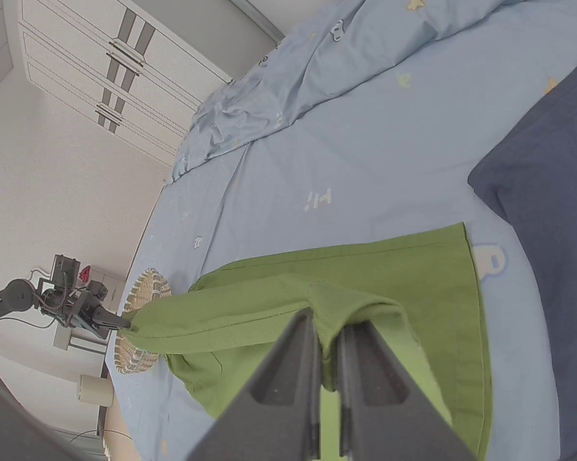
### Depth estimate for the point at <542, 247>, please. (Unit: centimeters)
Approximately 13.6 centimeters.

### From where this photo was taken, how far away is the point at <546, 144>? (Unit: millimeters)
Approximately 139 millimeters.

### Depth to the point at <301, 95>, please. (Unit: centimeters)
Approximately 47.1 centimeters.

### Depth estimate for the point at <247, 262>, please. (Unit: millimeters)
Approximately 425 millimeters.

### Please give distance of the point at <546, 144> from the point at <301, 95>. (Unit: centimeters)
Approximately 44.1 centimeters.

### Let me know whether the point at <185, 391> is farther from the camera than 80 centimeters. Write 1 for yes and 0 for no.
0

